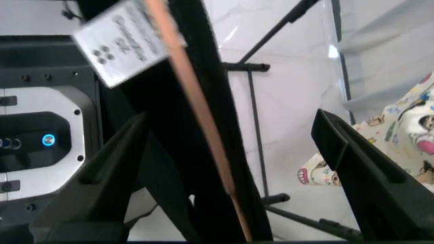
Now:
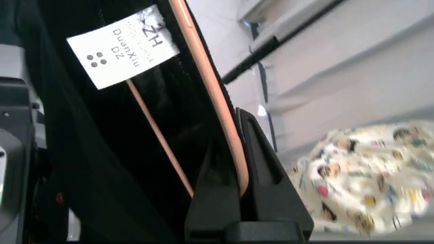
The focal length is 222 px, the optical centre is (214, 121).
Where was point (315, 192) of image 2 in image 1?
[415, 149]
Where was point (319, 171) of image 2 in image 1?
[421, 122]
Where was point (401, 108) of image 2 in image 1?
out of view
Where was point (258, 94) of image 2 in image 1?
[330, 31]
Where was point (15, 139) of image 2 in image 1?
[86, 97]
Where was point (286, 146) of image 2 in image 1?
[364, 92]
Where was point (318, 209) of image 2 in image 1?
[416, 169]
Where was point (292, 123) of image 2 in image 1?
[373, 64]
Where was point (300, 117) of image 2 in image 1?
[385, 55]
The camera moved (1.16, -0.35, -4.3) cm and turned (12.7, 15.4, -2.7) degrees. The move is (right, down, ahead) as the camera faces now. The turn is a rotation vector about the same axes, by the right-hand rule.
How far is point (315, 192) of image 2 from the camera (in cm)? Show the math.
In image 1: (415, 149)
Lens distortion: too large to triangulate
Depth by eye: about 46.3 cm
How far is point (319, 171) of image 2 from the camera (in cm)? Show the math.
In image 1: (421, 122)
Lens distortion: too large to triangulate
Depth by eye: about 49.2 cm
